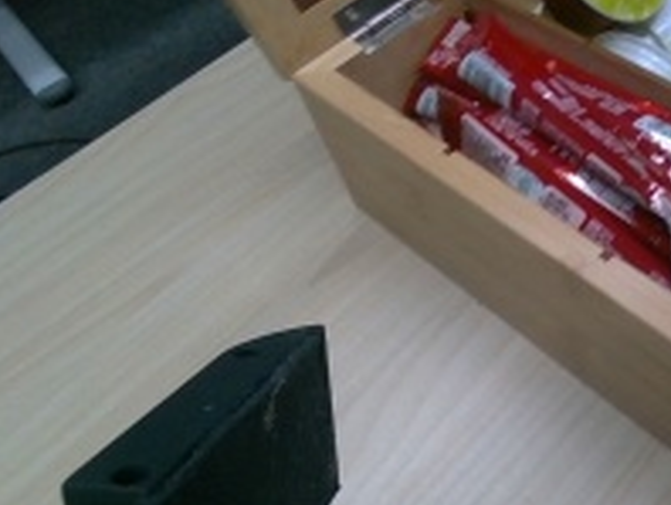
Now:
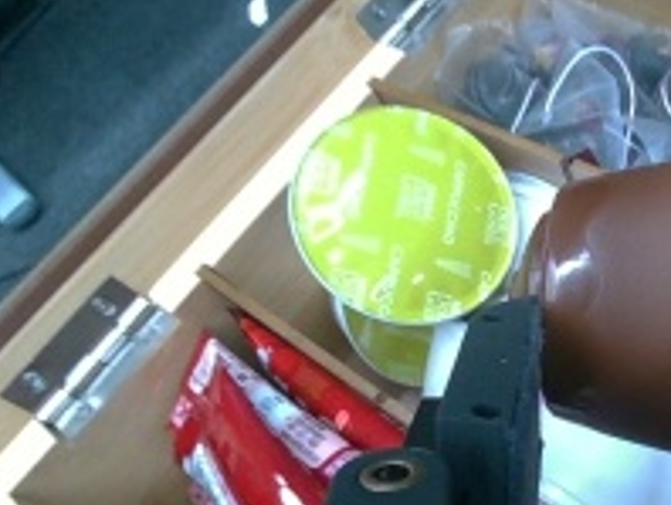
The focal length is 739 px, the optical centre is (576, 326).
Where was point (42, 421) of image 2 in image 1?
[353, 39]
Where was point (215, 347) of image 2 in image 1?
[463, 23]
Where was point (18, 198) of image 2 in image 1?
[54, 76]
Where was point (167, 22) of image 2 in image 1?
out of view
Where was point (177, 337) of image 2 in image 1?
[437, 16]
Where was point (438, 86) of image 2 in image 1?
out of view
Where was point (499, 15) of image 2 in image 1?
out of view
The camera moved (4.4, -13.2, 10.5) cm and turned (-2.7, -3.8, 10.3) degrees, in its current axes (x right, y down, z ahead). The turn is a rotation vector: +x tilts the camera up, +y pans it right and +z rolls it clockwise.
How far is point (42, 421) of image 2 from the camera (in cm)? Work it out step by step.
Match in image 1: (353, 39)
Lens distortion: small
Without the rotation = (353, 39) rotated by (2.7, 3.8, -10.3) degrees = (351, 45)
Shift in y = 45 - 421 = -376 px
Pixels from centre = 45 - 326 = -281 px
Depth = (focal length * move down - pixels from centre * move ahead) / shift = (739 * (-13.2) - (-281) * 10.5) / (-376) = (-9754.8 - (-2950.5)) / (-376) = -6804.3 / (-376) = 18.1 cm
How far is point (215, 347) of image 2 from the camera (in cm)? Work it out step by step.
Match in image 1: (463, 23)
Lens distortion: small
Without the rotation = (463, 23) rotated by (2.7, 3.8, -10.3) degrees = (455, 6)
Shift in y = 6 - 347 = -341 px
Pixels from centre = 6 - 326 = -320 px
Depth = (focal length * move down - pixels from centre * move ahead) / shift = (739 * (-13.2) - (-320) * 10.5) / (-341) = (-9754.8 - (-3360)) / (-341) = -6394.8 / (-341) = 18.8 cm
